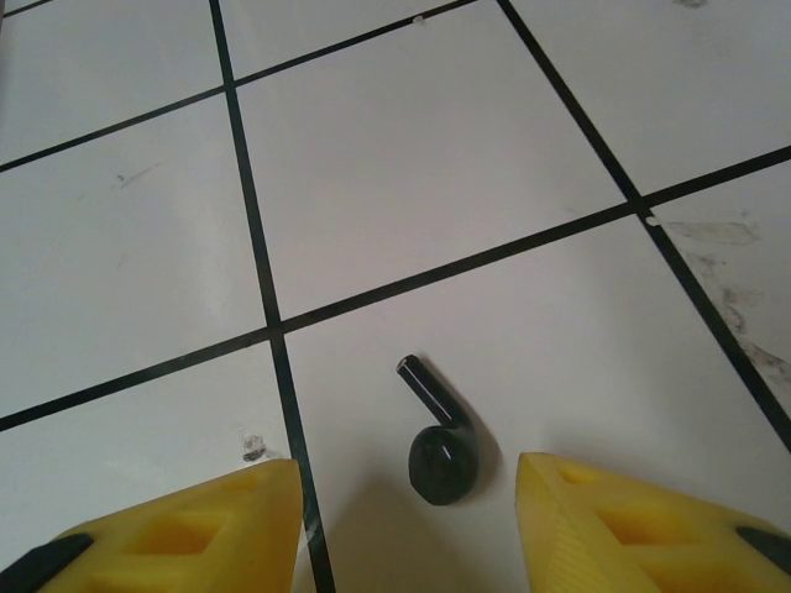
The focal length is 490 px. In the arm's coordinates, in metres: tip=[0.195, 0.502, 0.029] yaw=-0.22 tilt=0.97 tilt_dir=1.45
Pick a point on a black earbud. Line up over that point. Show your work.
Black earbud: at (446, 450)
Spot straight below the gripper: (412, 488)
Offset right in the picture ~ 0.008 m
Offset up in the picture ~ 0.007 m
Picture right, in the arm's axes = (cos(yaw), sin(yaw)) = (cos(-0.22), sin(-0.22)) = (0.976, -0.218)
Picture up, in the arm's axes = (-sin(yaw), cos(yaw)) = (0.218, 0.976)
Move = offset right * picture right + offset up * picture up = 0.008 * (0.976, -0.218) + 0.007 * (0.218, 0.976) = (0.009, 0.005) m
Goal = tip + move = (0.195, 0.502) + (0.009, 0.005) = (0.204, 0.507) m
Length of the move = sqrt(0.009**2 + 0.005**2) = 0.010 m
Lined up before moving (within 0.02 m)? 0.010 < 0.02, so yes
